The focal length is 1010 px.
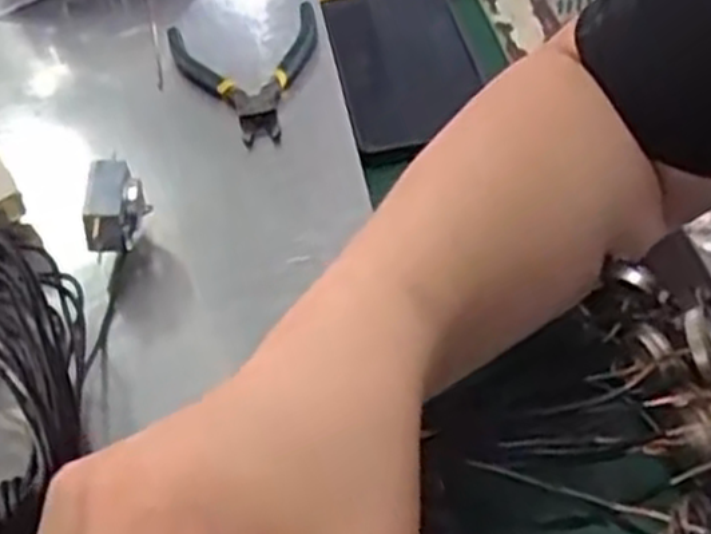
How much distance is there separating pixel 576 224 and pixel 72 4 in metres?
0.453

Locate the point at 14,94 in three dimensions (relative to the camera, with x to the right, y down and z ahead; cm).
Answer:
(-24.8, -12.5, 71.1)

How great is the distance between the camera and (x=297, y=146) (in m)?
0.534

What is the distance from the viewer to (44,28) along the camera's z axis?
0.688 m

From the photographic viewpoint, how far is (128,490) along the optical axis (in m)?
0.208

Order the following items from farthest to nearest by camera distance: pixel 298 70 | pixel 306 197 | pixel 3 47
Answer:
1. pixel 3 47
2. pixel 298 70
3. pixel 306 197

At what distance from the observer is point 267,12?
2.586 ft

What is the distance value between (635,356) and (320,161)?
211mm

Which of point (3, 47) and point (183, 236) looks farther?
point (3, 47)

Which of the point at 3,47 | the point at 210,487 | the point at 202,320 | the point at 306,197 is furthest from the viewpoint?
the point at 3,47

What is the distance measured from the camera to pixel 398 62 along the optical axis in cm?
68.3

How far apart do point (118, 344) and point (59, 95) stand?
348 millimetres

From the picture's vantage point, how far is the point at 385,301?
0.282 m

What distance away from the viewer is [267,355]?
257 millimetres

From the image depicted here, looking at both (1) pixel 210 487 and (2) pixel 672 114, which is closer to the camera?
(1) pixel 210 487

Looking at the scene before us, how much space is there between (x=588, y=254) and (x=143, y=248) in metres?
0.217

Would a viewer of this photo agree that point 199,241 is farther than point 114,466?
Yes

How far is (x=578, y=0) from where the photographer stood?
1780 mm

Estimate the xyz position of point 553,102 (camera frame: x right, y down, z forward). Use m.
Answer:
(0.078, -0.065, 0.405)

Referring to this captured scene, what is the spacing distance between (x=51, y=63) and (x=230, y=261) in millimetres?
312

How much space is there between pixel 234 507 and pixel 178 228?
299 millimetres

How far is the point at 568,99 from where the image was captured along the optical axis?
404 millimetres

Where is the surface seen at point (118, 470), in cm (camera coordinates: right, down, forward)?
(-5.0, 4.3, 21.3)
